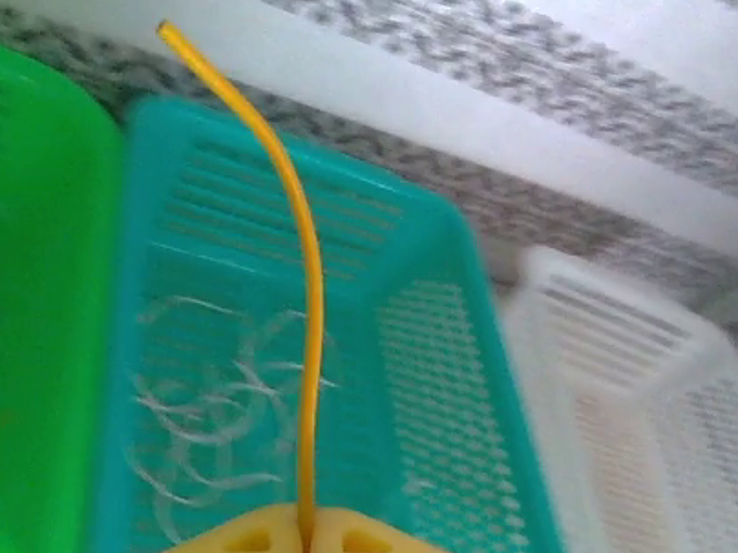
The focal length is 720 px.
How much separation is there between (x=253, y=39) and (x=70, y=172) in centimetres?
15.0

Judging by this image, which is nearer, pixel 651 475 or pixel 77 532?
pixel 77 532

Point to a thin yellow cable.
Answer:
(313, 271)

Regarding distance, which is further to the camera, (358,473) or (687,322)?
(687,322)

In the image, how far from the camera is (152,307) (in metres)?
0.462

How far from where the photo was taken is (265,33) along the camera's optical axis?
1.534 ft

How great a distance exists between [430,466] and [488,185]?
27.2 centimetres

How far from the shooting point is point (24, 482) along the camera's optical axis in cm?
29.3

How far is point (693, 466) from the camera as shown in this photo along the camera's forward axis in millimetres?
653

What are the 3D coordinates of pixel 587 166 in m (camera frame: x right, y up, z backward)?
(0.190, 0.096, -0.652)

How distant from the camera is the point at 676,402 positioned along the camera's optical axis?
2.259 ft

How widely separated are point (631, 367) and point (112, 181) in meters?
0.515

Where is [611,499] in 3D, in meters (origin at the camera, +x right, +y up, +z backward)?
(0.201, -0.187, -0.619)

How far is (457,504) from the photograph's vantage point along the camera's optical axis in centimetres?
45.2

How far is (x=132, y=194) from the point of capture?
376 millimetres

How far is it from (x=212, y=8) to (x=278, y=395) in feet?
0.832

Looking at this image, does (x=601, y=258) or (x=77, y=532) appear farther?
(x=601, y=258)

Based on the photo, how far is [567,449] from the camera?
0.463m
